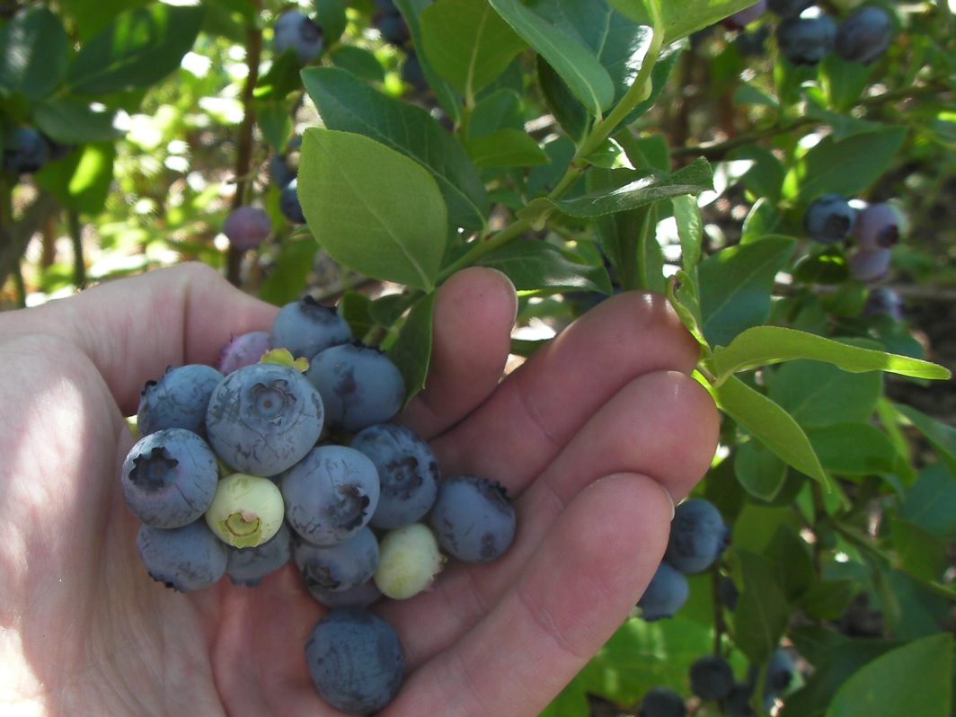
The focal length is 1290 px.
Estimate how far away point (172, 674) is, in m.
0.21
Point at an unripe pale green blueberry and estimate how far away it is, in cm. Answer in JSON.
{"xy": [245, 510], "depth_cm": 18.0}
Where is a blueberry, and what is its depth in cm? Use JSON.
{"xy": [264, 419], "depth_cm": 17.7}
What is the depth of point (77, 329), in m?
0.23
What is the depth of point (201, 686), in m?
0.22
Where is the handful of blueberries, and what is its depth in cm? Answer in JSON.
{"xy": [304, 488], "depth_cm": 18.3}
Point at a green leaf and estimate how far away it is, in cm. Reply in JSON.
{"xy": [813, 349], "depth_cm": 16.2}
